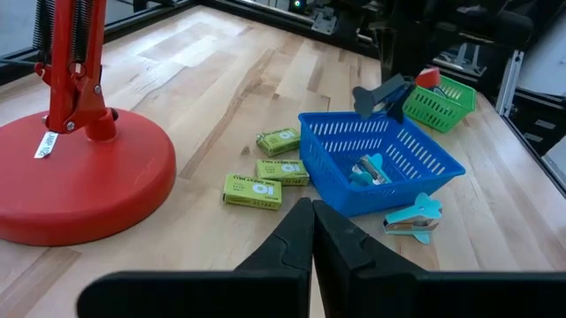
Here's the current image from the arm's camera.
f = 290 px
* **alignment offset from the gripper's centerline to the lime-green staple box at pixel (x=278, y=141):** Left: 2 centimetres / down: 4 centimetres.
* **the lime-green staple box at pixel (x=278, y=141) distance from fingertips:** 26 centimetres.
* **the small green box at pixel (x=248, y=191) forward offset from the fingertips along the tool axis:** 17 centimetres.
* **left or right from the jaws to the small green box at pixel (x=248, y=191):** Left.
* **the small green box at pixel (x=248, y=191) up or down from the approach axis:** Down.
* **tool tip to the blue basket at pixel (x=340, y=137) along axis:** 26 centimetres.
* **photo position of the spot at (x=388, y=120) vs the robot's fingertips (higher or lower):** Higher.
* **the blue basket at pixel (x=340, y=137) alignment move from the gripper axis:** Right: 6 centimetres / down: 4 centimetres.
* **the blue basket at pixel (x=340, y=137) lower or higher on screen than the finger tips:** Higher.
